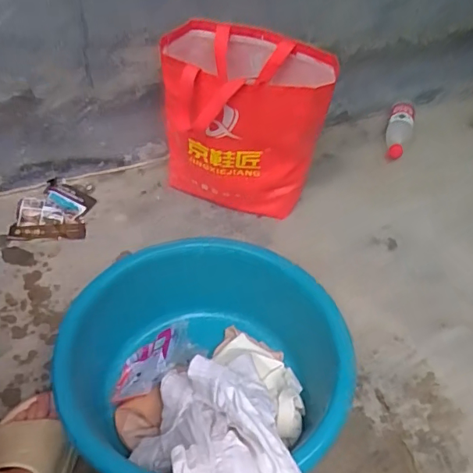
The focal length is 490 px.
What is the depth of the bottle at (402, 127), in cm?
121.9
